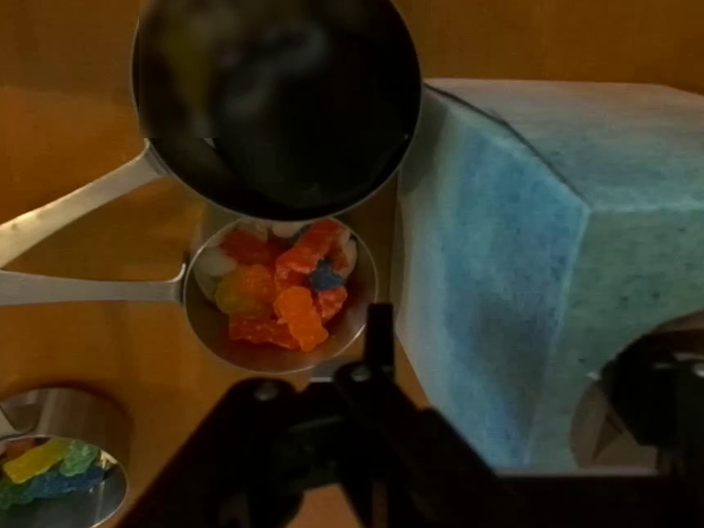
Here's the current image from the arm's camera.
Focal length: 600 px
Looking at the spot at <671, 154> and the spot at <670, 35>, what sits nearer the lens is the spot at <671, 154>.
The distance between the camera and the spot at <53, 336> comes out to 25 centimeters.
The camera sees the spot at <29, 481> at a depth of 26 centimeters.
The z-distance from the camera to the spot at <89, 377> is 27 centimeters.
